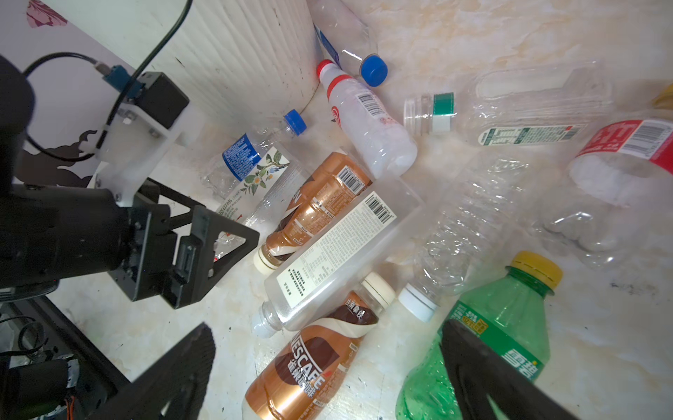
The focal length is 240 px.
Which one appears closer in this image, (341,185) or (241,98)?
(341,185)

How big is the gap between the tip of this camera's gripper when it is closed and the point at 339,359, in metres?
0.135

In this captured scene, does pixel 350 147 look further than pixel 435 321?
Yes

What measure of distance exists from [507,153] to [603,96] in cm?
7.4

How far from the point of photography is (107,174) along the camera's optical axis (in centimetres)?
17.8

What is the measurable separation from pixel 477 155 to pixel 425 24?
20.8 cm

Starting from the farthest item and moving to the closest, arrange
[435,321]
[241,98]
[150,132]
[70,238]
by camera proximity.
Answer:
[241,98], [435,321], [150,132], [70,238]

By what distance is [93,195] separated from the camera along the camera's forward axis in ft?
0.520

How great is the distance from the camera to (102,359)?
1.136 feet

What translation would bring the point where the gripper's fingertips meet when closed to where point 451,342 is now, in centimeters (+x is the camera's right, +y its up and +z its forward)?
(4.8, 0.0, -0.6)

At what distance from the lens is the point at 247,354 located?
27.9 centimetres

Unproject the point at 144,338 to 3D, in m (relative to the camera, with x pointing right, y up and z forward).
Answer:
(-0.262, -0.188, 0.338)

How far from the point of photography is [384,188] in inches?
8.83

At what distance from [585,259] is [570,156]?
0.095 meters

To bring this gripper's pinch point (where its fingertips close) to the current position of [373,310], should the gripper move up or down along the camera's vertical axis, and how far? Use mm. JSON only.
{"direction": "down", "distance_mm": 46}

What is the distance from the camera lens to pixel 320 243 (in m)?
0.228

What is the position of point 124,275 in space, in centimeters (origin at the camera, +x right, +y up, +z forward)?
(-14.4, -5.1, 16.8)

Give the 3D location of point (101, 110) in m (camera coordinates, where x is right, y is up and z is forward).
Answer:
(-0.540, 0.200, 0.563)

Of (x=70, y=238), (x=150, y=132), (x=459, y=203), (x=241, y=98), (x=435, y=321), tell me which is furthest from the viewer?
(x=241, y=98)

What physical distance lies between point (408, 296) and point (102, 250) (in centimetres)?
23.6

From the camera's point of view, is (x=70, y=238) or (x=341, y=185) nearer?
(x=70, y=238)

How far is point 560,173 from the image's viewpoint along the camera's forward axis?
0.226m

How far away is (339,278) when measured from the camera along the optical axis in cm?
21.8

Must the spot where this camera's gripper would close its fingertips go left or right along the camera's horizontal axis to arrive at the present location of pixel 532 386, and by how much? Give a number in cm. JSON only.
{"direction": "right", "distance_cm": 5.4}

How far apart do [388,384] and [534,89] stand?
28.9 cm

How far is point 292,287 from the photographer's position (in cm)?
22.4

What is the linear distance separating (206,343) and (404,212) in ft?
0.568
